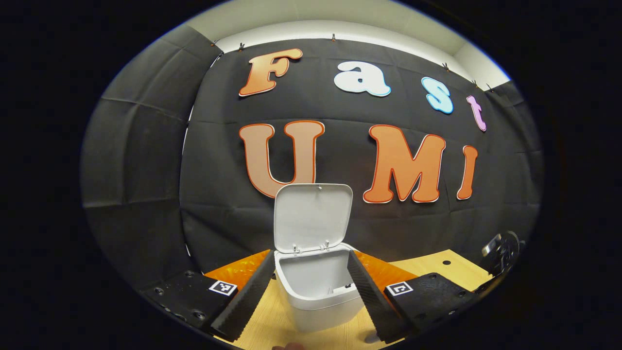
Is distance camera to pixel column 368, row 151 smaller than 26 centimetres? No.
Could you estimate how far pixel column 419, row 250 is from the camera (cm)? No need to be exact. About 59 centimetres.
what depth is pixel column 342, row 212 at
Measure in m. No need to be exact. About 0.42 metres.
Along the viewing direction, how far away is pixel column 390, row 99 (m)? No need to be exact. About 0.51 metres.
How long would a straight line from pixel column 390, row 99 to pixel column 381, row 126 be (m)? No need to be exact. About 0.17 metres.
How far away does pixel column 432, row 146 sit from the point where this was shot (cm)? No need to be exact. About 49 centimetres.
